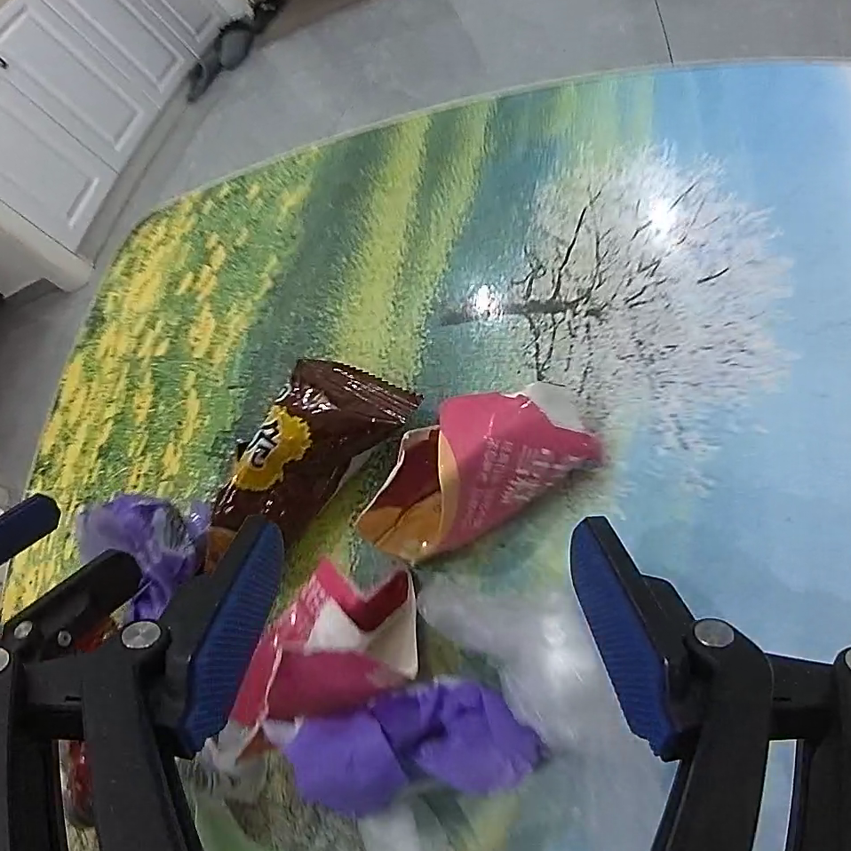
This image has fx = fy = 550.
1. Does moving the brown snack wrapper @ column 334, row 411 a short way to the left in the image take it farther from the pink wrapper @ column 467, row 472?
Yes
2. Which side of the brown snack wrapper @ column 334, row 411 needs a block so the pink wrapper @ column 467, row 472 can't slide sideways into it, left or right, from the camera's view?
Right
